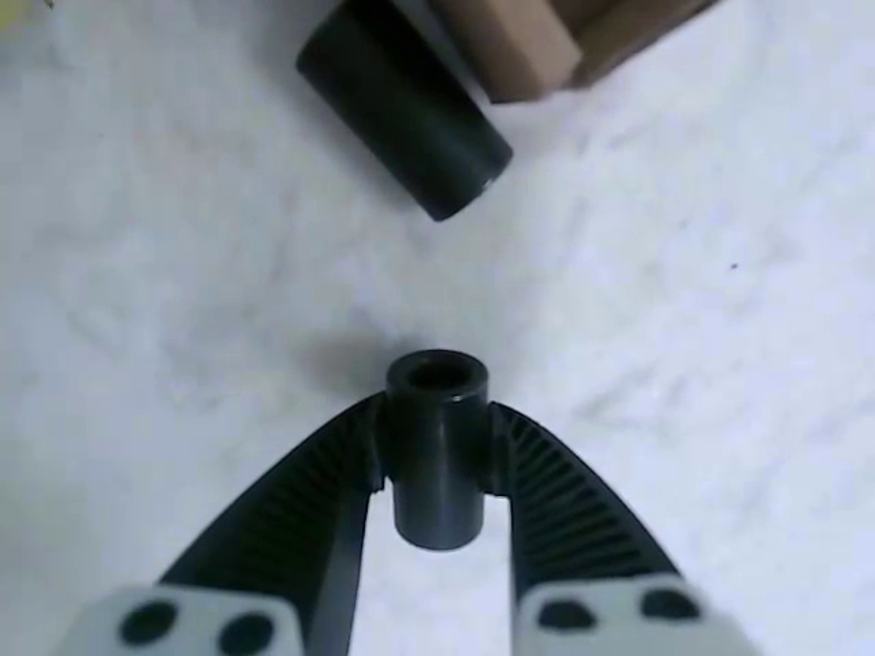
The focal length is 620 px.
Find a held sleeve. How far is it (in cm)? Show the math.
Location: (438, 451)
Edge pixels: (430, 351), (448, 549)
Span in pixels = √((448 − 430)² + (549 − 351)²) = 199 px
True span ≈ 3.7 cm
Distance from the camera = focal length × true span / span in pixels = 620 × 3.7 / 199 = 11.5 cm
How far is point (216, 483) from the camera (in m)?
0.130
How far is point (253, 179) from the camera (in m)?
0.111
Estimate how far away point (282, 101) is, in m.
0.107
